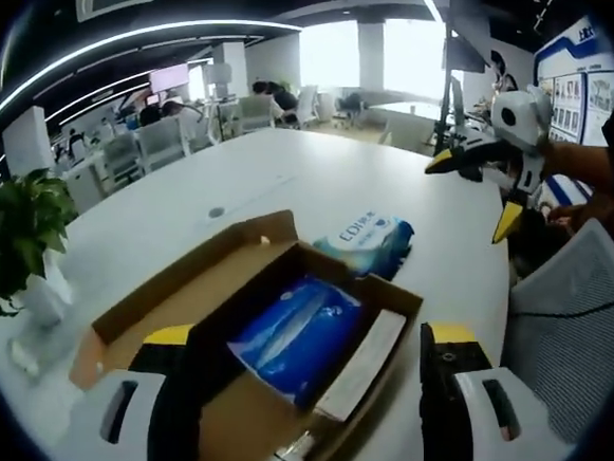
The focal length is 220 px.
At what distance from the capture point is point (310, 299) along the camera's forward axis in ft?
0.745

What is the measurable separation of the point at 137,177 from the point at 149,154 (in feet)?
3.379

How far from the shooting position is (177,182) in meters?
0.650

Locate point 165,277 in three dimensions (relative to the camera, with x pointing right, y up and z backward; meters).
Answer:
(-0.207, -0.069, -0.277)

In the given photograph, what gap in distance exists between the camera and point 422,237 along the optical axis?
15.17 inches

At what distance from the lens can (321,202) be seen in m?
0.492

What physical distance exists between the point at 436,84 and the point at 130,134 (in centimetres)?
536.9

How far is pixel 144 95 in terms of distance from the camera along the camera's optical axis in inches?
157.38

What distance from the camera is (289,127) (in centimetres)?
306.8

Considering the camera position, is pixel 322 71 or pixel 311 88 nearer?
pixel 311 88

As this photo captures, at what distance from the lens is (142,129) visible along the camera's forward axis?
1433 mm

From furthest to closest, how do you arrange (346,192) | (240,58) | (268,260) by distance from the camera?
(240,58) > (346,192) > (268,260)

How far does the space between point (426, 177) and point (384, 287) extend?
527 mm

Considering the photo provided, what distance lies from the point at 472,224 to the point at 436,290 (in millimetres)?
238

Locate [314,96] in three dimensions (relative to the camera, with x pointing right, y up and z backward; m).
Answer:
(0.127, 2.261, -3.322)

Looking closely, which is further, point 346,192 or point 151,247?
point 346,192

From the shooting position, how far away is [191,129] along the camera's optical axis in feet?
6.753

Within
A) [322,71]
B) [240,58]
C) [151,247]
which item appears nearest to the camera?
[151,247]

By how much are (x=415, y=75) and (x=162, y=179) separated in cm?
499.2

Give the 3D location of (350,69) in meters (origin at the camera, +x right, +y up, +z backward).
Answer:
(0.991, 3.675, -4.093)

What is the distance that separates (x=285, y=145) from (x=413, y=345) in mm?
817

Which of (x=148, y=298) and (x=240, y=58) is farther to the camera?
(x=240, y=58)

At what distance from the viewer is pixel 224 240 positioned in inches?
13.75
